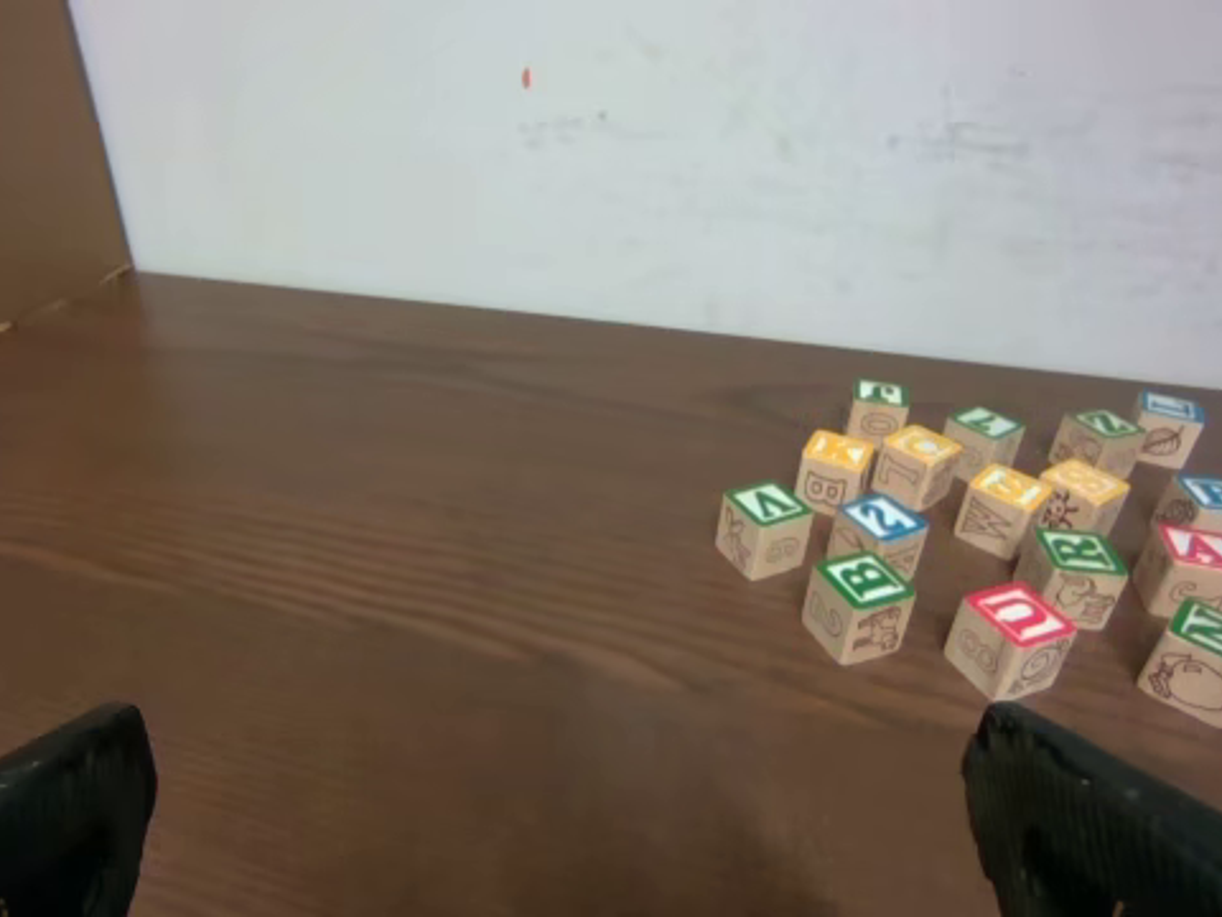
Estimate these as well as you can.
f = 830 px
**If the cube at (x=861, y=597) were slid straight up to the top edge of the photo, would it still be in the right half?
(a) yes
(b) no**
a

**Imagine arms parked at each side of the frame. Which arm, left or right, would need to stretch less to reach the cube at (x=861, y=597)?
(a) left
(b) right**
b

